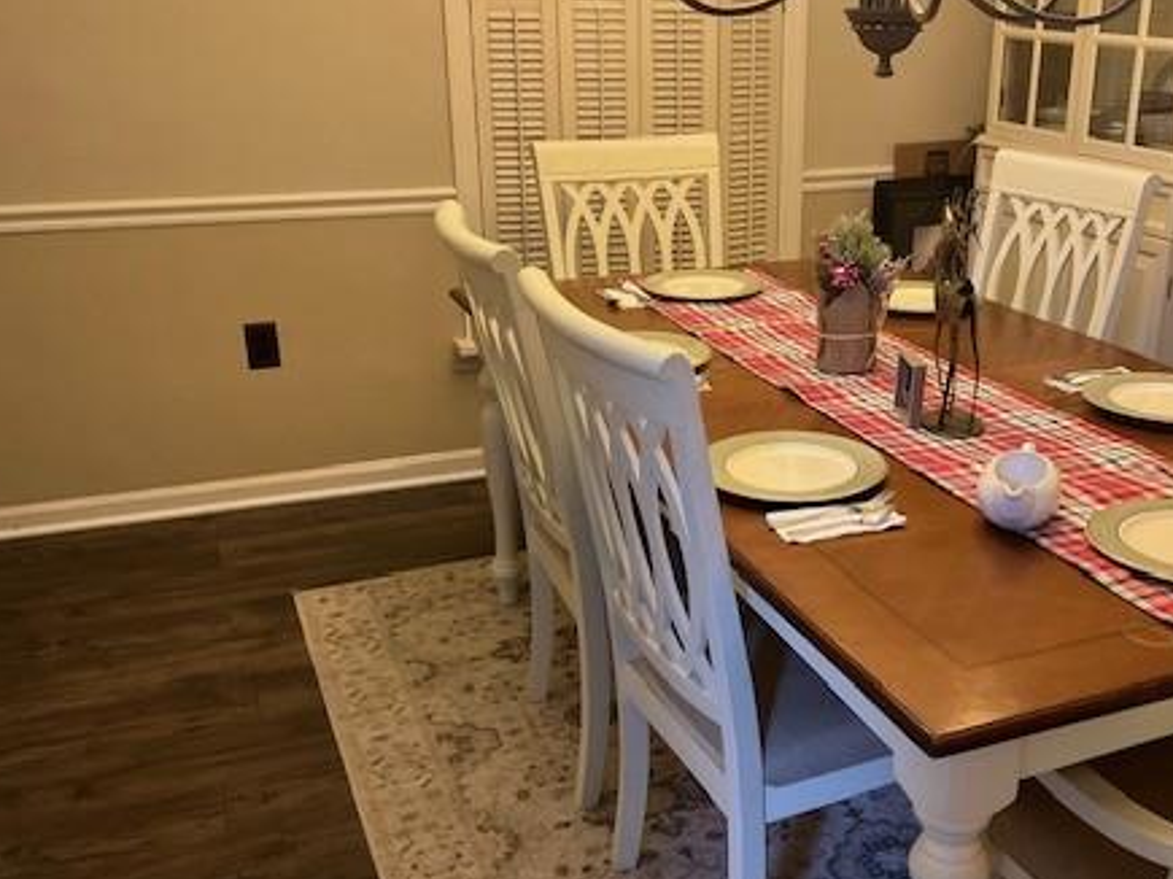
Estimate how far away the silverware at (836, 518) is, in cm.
158.4
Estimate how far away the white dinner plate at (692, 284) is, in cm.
265.0
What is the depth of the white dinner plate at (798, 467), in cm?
173.9
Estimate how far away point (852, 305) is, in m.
2.093
